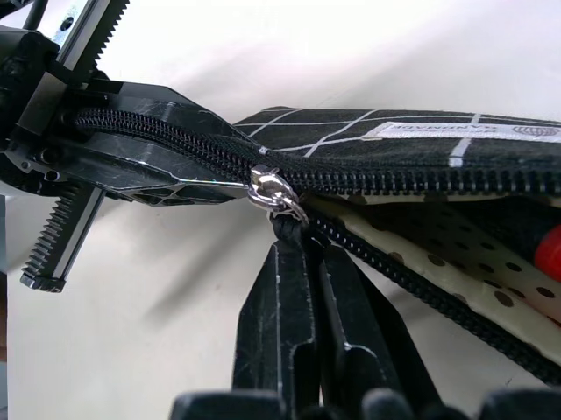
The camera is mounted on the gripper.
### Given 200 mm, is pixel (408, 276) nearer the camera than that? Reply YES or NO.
YES

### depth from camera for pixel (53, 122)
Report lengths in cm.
Maybe 11.1 cm.

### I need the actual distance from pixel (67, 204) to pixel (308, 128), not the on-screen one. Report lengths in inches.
approx 3.5 in

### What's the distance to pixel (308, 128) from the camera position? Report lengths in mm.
Approximately 128 mm.

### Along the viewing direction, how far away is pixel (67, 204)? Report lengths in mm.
That's 120 mm.

